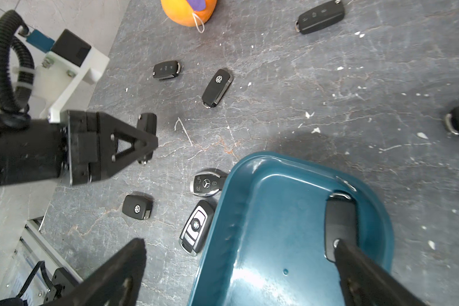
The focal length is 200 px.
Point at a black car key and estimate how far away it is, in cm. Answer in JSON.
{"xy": [328, 13], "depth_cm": 28.4}
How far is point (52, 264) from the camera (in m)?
0.433
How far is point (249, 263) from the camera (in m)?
0.260
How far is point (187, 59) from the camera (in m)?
0.417
